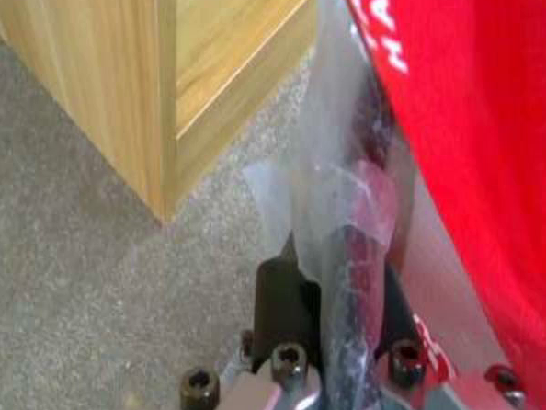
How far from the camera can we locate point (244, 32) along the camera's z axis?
1.297ft

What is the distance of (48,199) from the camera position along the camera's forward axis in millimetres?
400

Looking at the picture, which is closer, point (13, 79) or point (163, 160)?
point (163, 160)

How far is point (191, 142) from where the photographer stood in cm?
37.1

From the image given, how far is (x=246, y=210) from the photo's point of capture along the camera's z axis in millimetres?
434

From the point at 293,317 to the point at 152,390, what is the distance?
0.278m

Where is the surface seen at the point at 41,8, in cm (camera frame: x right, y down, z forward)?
(-17.3, -11.0, 34.6)

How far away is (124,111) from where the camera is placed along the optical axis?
0.339 metres

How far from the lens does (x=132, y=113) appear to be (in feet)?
1.086

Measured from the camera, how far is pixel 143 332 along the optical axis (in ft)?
1.230

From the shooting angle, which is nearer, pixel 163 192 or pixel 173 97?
pixel 173 97

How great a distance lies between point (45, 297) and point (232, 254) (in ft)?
0.525

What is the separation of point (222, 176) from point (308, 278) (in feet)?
1.053

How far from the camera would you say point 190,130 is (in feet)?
1.173

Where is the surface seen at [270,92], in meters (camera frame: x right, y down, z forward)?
(-0.002, -0.087, 0.477)

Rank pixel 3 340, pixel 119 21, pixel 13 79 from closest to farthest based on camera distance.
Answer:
1. pixel 119 21
2. pixel 3 340
3. pixel 13 79

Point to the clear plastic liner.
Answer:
[343,222]

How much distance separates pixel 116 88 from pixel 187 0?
0.105m
